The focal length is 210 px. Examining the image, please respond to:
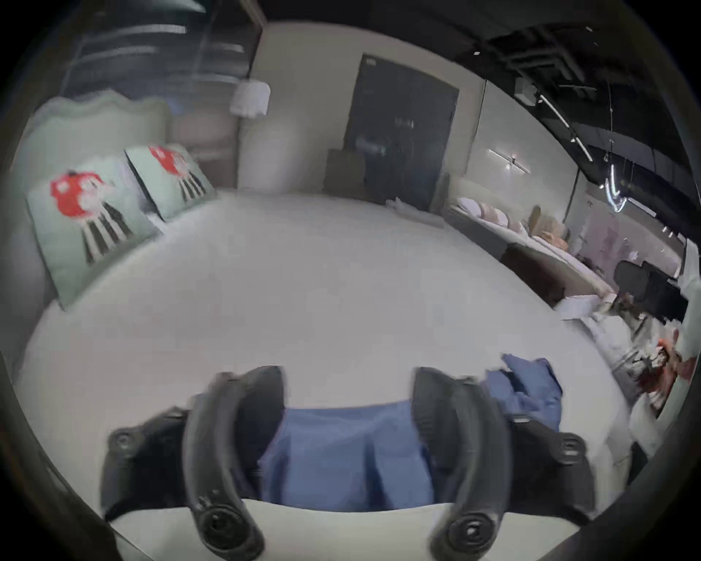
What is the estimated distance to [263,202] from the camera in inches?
36.39

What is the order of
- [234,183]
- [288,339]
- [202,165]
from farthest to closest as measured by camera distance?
1. [234,183]
2. [202,165]
3. [288,339]

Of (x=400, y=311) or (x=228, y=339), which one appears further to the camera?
(x=400, y=311)

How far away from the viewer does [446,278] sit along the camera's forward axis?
576mm

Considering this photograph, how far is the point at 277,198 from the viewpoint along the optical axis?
3.425 feet

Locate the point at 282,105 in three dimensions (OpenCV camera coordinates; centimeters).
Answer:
(-84.4, -216.5, 187.1)

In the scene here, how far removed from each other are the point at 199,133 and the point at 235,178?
959mm

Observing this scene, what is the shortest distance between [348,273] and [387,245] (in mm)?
266

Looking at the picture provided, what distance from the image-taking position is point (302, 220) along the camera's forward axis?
78.2 centimetres

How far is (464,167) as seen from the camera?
2.597m

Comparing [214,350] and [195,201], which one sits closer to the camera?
[214,350]

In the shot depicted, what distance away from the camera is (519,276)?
1440mm

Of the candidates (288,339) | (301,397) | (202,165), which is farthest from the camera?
(202,165)

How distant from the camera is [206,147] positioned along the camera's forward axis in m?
1.403

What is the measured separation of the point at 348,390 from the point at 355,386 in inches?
0.47

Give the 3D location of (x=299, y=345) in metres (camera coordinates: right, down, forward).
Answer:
(-0.078, 0.099, 0.298)

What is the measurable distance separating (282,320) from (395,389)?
0.685ft

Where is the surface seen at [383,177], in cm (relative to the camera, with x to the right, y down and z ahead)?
(44.2, -141.9, 262.9)

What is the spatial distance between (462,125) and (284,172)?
8.742 feet

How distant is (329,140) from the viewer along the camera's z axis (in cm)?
224.4

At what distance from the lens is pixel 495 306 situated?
1.628 ft

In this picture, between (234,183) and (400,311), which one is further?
(234,183)

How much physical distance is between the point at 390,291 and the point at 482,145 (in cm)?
346.8
